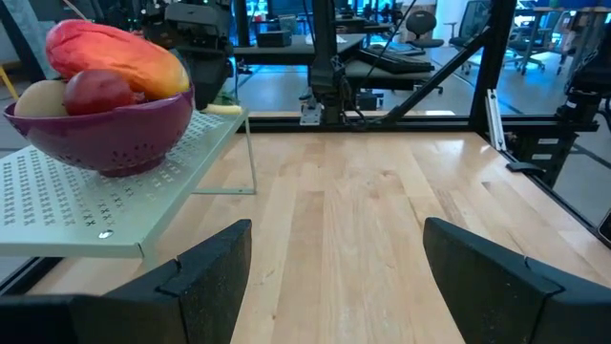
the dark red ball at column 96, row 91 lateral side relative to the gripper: Left.
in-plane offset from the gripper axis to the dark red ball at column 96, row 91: Left 0.163 m, then up 0.037 m.
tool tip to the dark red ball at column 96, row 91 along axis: 0.131 m.
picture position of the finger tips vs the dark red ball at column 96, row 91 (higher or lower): Lower.
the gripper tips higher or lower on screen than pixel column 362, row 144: Lower.
